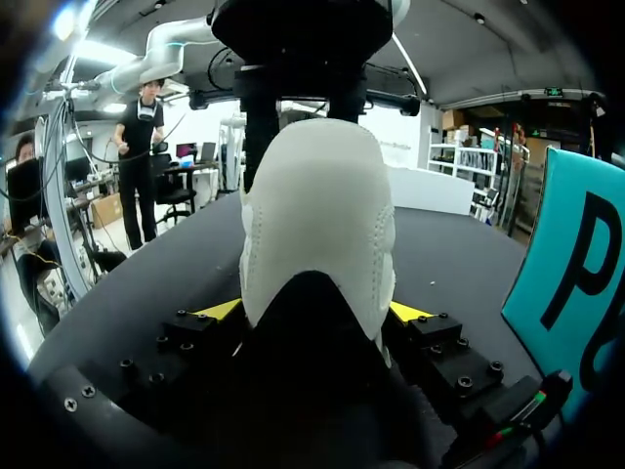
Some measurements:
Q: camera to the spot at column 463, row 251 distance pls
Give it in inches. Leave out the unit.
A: 10.0
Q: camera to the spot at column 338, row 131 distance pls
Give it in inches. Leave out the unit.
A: 2.9
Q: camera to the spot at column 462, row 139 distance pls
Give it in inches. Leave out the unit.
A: 118.4
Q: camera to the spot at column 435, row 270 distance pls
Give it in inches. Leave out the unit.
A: 8.0
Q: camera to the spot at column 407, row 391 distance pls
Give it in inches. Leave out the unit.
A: 3.2
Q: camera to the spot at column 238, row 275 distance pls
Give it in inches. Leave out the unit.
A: 7.1
